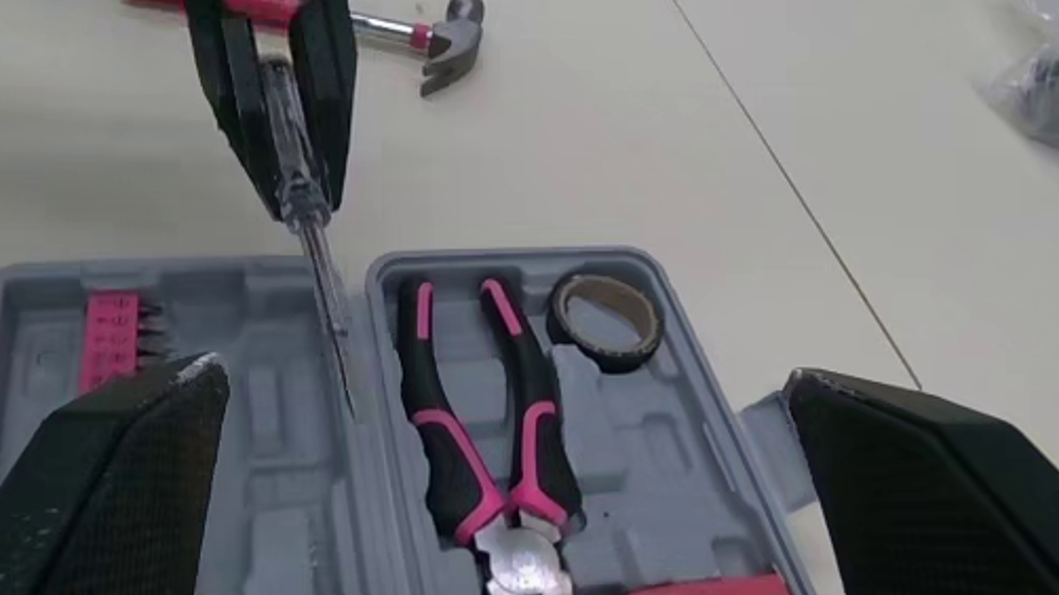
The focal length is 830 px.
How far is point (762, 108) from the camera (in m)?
0.46
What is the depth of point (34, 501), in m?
0.06
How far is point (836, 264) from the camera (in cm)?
39.0
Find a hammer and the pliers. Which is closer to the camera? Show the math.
Hammer: at (452, 43), depth ≈ 41.2 cm
Pliers: at (513, 528), depth ≈ 25.3 cm
Comparison: 25.3 < 41.2
Closer to the camera: pliers
